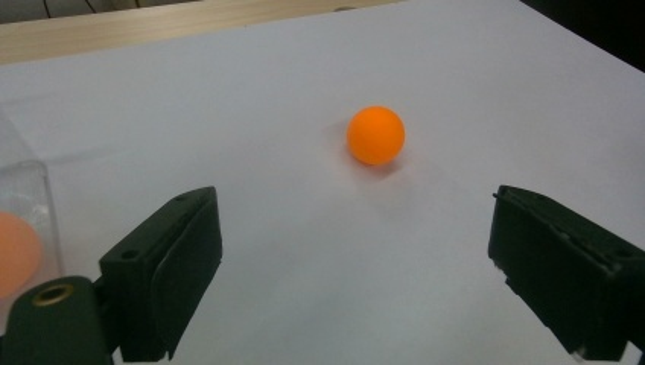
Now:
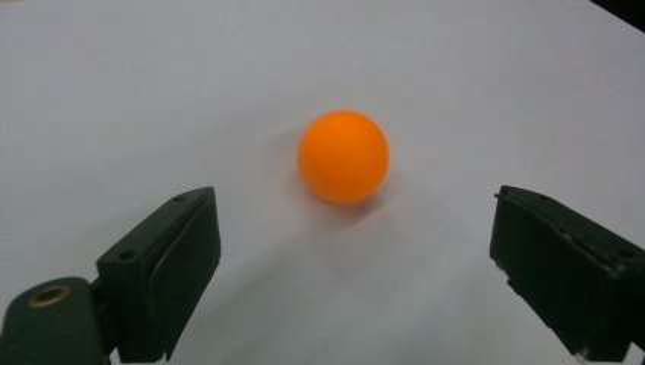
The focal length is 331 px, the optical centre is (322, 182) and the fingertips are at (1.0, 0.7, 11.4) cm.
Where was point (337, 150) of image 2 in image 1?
[373, 129]
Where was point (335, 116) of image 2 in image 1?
[372, 110]
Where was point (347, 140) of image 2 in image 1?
[379, 124]
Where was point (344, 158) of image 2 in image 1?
[378, 134]
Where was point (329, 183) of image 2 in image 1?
[368, 149]
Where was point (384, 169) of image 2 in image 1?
[401, 144]
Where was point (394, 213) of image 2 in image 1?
[409, 174]
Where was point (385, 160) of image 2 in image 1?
[403, 138]
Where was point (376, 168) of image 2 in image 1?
[396, 143]
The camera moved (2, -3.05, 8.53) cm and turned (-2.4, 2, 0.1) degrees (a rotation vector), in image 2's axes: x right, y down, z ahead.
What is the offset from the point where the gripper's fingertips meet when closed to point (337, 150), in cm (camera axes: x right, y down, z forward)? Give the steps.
Match in image 1: (373, 129)
Lens distortion: small
Corrected for the turn = (373, 129) rotated by (2.4, -2, -0.1) degrees = (361, 115)
Parallax in y = 115 - 150 = -35 px
Pixels from centre = 115 - 182 = -67 px
Depth = (focal length * move down - pixels from centre * move ahead) / parallax = (331 * (-3.05) - (-67) * 8.53) / (-35) = (-1009.55 - (-571.51)) / (-35) = -438.04 / (-35) = 12.5 cm
Right of the camera = (x - centre x) * depth / focal length = (337 - 322) * 12.5 / 331 = 0.6 cm
Down from the camera = (y - centre y) * depth / focal length = (150 - 182) * 12.5 / 331 = -1.2 cm
Offset = (right, down, depth) - fingertips = (0.6, -1.2, 12.5) - (1.0, 0.7, 11.4) = (-0.4, -1.9, 1.1) cm
Between the fingers? no
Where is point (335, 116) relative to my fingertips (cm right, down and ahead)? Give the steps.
Match in image 1: (372, 110)
Lens distortion: small
Corrected for the turn = (372, 110) rotated by (2.4, -2, -0.1) degrees = (361, 96)
Parallax in x = 361 - 335 = 26 px
Pixels from centre = 361 - 322 = 39 px
Depth = (focal length * move right - pixels from centre * move ahead) / parallax = (331 * 2 - 39 * 8.53) / 26 = (662 - 332.67) / 26 = 329.33 / 26 = 12.7 cm
Right of the camera = (x - centre x) * depth / focal length = (335 - 322) * 12.7 / 331 = 0.5 cm
Down from the camera = (y - centre y) * depth / focal length = (116 - 182) * 12.7 / 331 = -2.5 cm
Offset = (right, down, depth) - fingertips = (0.5, -2.5, 12.7) - (1.0, 0.7, 11.4) = (-0.5, -3.2, 1.3) cm
Between the fingers? no
